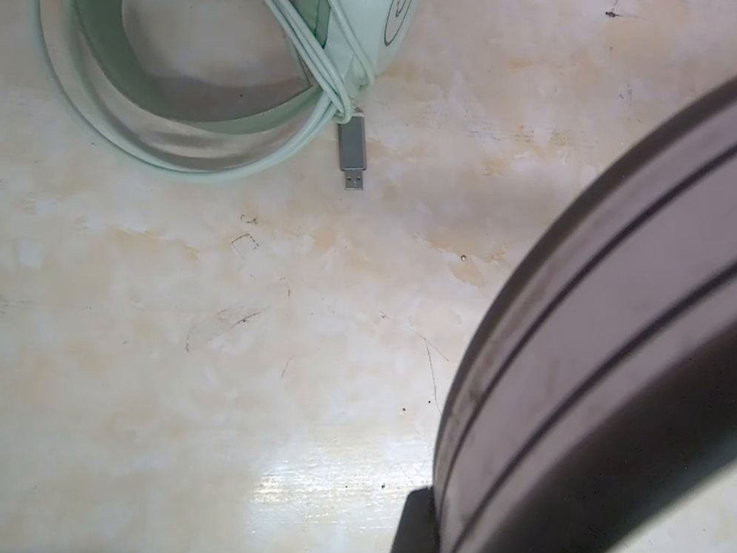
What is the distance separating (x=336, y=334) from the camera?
1.111 feet

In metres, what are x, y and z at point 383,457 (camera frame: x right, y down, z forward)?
(0.013, 0.110, 0.343)

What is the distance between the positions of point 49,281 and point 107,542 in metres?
0.148

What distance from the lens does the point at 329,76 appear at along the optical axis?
0.264 m

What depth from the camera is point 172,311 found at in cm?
33.3

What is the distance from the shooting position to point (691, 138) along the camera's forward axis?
2.12 inches

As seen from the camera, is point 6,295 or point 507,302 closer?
point 507,302

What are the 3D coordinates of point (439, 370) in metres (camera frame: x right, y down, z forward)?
(0.051, 0.058, 0.343)

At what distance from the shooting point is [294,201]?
334 mm

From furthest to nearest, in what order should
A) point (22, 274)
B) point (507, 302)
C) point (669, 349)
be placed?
point (22, 274)
point (507, 302)
point (669, 349)

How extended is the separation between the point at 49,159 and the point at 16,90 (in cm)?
4.2

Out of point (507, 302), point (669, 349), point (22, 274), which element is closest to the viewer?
point (669, 349)

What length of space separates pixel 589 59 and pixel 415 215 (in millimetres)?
171

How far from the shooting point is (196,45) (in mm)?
327

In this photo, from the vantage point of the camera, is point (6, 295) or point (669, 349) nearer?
point (669, 349)

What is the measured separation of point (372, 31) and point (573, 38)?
17.7 centimetres

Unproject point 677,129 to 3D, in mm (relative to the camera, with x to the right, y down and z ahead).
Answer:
(38, -17, 56)

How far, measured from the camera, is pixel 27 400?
331 millimetres

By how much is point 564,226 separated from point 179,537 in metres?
0.343

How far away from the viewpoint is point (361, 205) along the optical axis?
336 mm

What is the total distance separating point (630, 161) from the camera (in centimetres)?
5.9

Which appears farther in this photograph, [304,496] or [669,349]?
[304,496]

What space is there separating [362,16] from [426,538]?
9.15 inches
